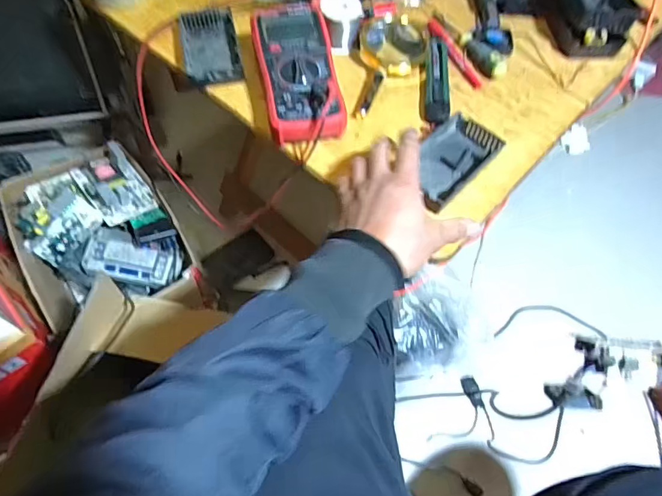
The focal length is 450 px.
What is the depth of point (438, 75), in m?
0.56
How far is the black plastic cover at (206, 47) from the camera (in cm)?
58.5
